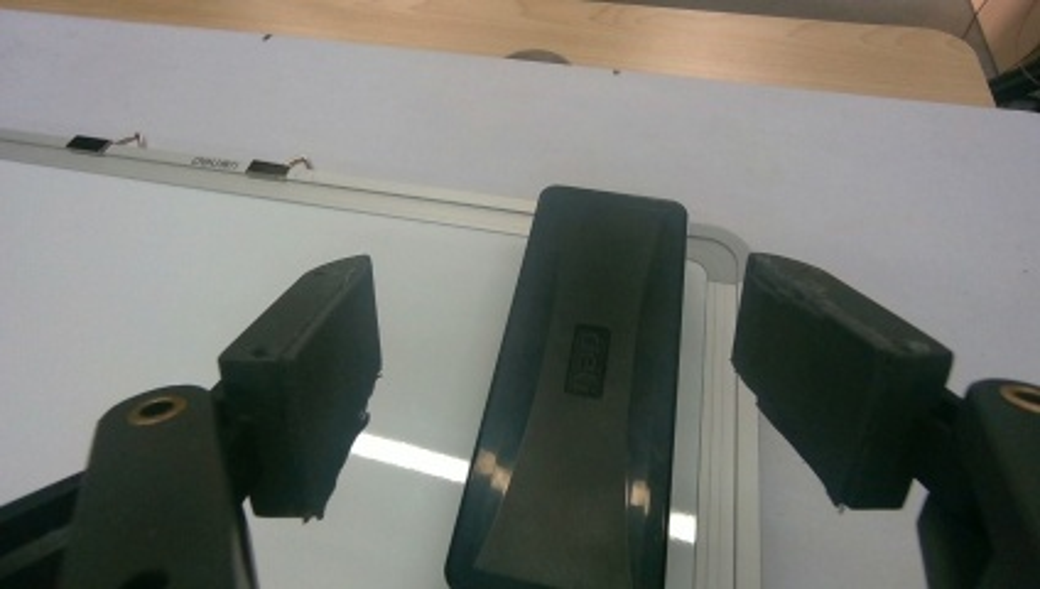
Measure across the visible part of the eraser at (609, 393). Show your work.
Real size ~ 4.9 cm
Opposite edges: (491, 386), (675, 398)
Apparent size = sqrt((675 - 491)**2 + (398 - 386)**2) = 184 px
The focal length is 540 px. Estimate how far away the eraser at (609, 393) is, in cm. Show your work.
Depth = focal length * real size / apparent size = 540 * 4.9 / 184 = 14.4 cm
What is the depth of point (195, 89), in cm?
28.4
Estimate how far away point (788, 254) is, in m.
0.21
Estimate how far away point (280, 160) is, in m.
0.25
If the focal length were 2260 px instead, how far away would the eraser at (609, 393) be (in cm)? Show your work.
Depth = focal length * real size / apparent size = 2260 * 4.9 / 184 = 60.2 cm
